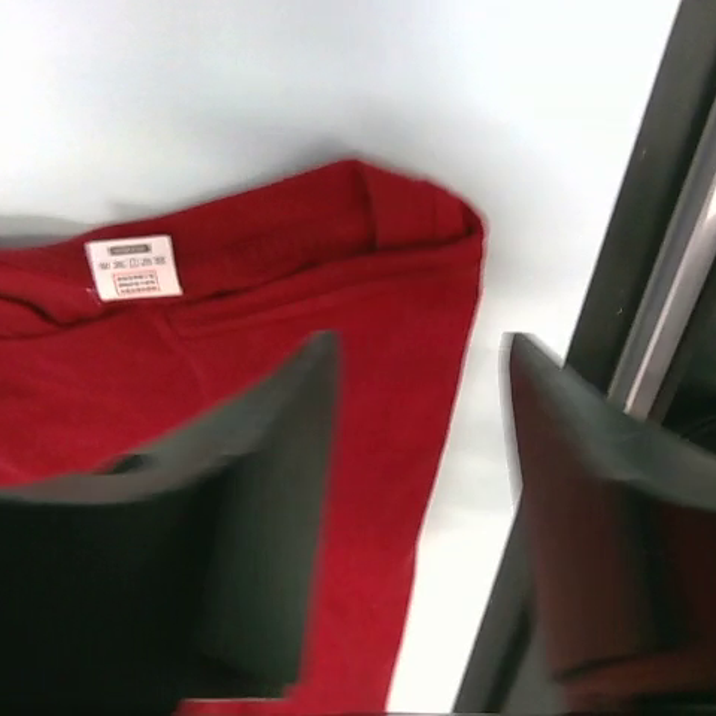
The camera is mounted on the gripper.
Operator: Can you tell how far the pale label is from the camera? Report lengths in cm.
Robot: ~22.4 centimeters
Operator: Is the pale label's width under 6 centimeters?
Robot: yes
